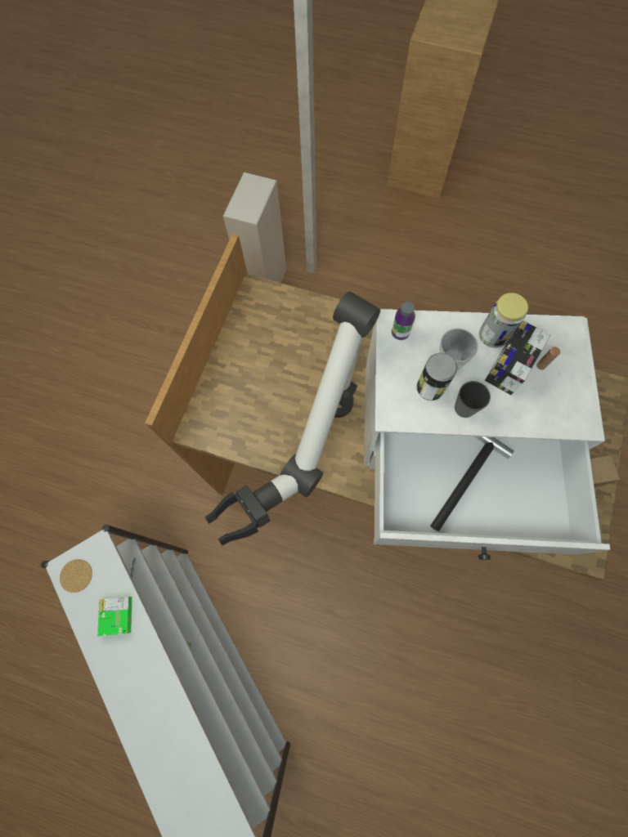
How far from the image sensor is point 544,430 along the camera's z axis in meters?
1.130

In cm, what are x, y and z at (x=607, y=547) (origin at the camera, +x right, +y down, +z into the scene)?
(62.0, 27.2, 105.5)

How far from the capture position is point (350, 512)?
7.249 ft

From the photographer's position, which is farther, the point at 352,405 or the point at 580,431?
the point at 352,405

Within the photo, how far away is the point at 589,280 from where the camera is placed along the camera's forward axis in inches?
101.71

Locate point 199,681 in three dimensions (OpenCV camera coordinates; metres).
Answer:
(-0.325, 0.750, 1.422)

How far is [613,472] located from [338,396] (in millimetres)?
809

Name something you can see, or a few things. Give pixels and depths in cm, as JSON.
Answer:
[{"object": "bottle", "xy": [403, 321], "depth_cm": 113.5}, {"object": "cup", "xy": [472, 399], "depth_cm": 114.2}]

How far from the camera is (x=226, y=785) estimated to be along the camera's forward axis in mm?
1162

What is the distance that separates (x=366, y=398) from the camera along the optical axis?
145.1 cm

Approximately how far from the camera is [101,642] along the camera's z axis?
1.267 meters

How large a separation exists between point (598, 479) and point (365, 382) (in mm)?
688

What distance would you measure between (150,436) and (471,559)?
154.8 centimetres

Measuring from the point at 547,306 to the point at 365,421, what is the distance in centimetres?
161.4

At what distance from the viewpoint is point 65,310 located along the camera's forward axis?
2.576 metres

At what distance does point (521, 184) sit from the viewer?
2.798 metres

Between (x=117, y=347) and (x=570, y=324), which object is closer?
(x=570, y=324)
